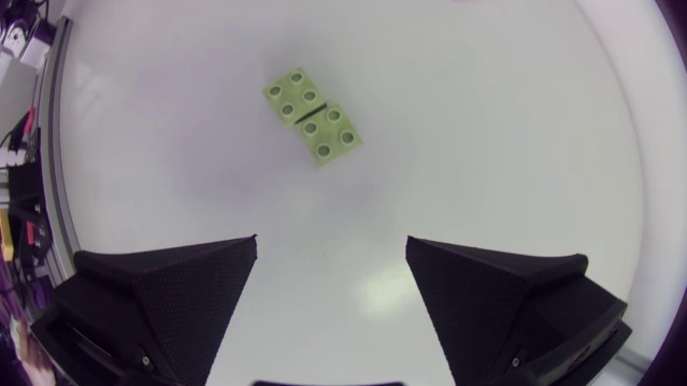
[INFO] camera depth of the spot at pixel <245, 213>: 161 mm
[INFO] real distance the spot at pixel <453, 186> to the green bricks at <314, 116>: 112 mm
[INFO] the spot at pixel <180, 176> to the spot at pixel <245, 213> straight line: 63 mm
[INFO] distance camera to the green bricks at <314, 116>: 147 mm
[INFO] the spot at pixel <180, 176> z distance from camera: 157 mm
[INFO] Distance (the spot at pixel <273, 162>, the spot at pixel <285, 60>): 79 mm
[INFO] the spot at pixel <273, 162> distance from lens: 162 mm
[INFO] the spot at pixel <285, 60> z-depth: 161 mm
